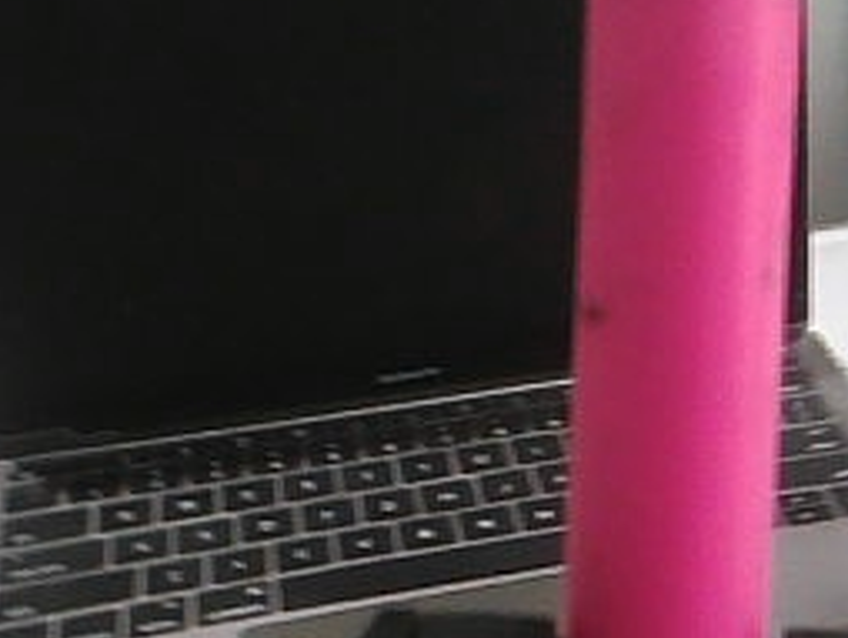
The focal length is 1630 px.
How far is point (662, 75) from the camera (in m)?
0.103
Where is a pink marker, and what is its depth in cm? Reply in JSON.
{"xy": [689, 61], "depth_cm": 10.3}
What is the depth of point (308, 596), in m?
0.488
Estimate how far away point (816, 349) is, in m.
0.610
